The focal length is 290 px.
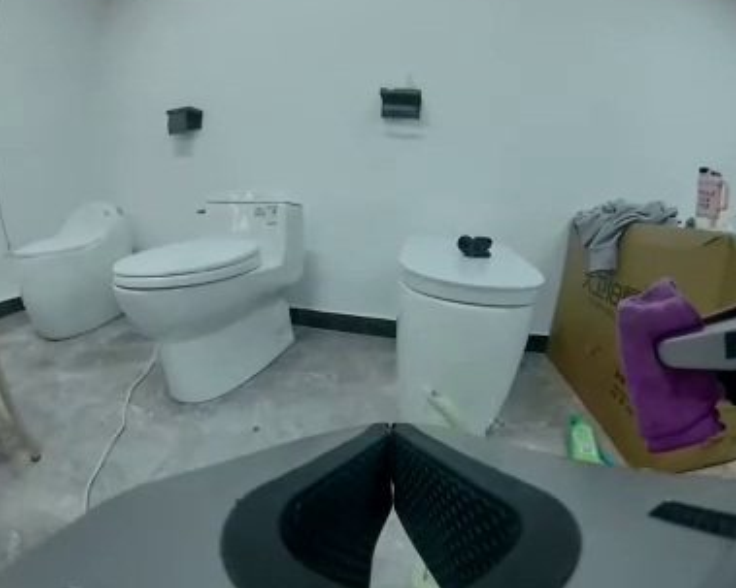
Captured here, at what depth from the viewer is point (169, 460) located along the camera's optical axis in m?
0.61

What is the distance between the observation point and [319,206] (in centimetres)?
132.4

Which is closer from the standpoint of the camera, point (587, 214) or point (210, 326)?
point (210, 326)

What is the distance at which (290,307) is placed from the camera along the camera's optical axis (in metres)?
1.49

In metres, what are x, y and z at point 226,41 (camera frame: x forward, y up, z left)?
(1.174, 1.317, 0.773)

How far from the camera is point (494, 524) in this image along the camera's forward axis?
6.3 cm

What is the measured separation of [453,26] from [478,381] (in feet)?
4.72

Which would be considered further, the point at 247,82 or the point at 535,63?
the point at 247,82

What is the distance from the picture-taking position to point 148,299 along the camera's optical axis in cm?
62.6

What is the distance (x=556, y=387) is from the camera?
1006mm

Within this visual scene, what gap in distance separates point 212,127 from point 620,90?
2013 millimetres

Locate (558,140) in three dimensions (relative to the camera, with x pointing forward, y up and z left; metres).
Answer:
(1.031, 0.669, -0.821)

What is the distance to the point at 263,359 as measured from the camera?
108.9 centimetres

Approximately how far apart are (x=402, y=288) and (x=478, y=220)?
0.73 m

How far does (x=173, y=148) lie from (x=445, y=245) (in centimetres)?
156.3

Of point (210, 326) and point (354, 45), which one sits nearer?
point (210, 326)

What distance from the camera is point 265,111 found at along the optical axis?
4.091ft
